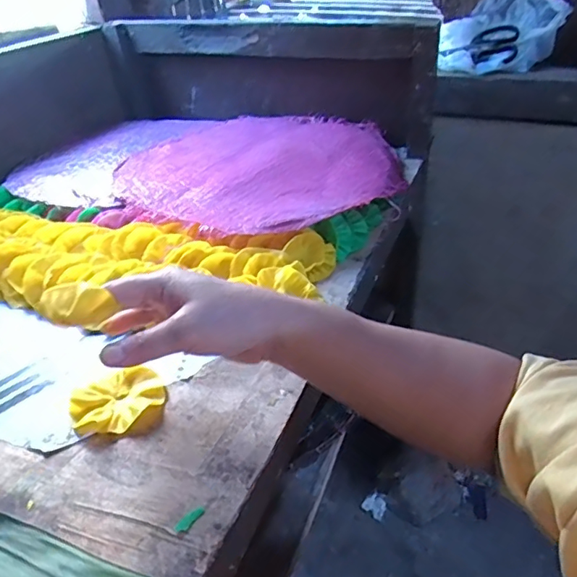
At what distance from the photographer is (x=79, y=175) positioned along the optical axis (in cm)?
67.6

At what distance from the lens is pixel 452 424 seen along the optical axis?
1.126ft

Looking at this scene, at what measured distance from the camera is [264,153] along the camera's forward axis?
2.356 ft

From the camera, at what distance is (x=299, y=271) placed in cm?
50.9

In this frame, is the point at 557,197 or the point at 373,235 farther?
the point at 557,197

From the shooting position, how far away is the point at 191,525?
323 mm

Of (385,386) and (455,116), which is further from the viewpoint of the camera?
(455,116)

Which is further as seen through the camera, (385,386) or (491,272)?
(491,272)

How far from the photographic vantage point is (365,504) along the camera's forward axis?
1.099m

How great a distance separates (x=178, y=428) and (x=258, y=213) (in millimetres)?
260

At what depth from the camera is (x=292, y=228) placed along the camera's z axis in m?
0.536

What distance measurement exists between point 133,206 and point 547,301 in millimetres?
745

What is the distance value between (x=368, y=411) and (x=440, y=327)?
0.671 m

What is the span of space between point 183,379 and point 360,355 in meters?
0.164

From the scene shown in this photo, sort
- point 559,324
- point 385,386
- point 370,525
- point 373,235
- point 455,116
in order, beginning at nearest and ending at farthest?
1. point 385,386
2. point 373,235
3. point 455,116
4. point 559,324
5. point 370,525

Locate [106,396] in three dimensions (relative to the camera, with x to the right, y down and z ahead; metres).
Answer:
(-0.144, 0.085, 0.413)

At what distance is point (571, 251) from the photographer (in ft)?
2.883

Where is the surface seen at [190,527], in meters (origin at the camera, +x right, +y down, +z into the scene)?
(-0.061, 0.149, 0.322)

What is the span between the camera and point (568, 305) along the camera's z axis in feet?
2.968

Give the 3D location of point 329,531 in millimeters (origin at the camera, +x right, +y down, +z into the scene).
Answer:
(84, 502, 1063)

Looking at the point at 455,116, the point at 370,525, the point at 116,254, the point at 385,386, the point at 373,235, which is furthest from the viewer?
the point at 370,525

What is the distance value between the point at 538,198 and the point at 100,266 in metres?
0.712

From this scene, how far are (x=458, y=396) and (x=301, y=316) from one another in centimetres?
11.8
